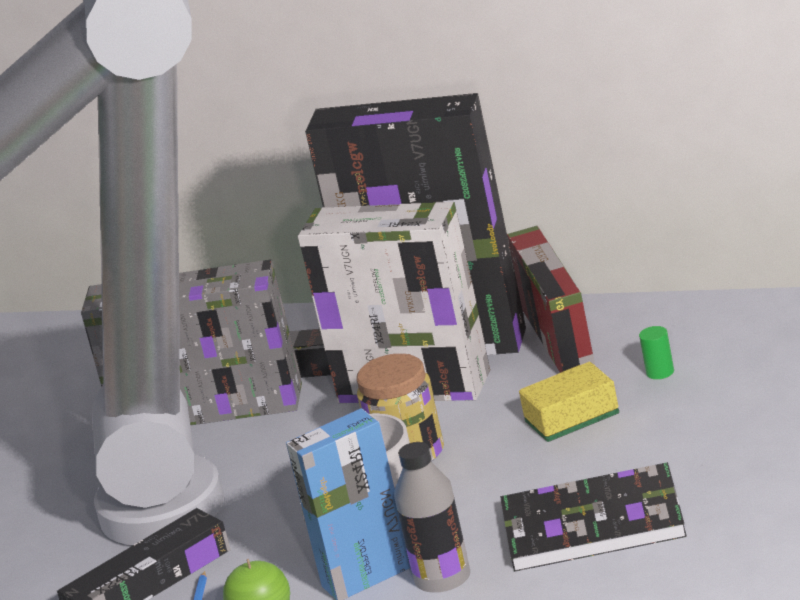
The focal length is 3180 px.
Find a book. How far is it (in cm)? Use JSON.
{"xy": [592, 516], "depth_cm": 312.1}
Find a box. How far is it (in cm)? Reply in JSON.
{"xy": [349, 504], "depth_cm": 307.1}
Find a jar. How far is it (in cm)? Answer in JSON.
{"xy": [402, 396], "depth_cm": 325.2}
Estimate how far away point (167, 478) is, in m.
3.24
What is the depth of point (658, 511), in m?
3.10
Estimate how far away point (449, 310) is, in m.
3.34
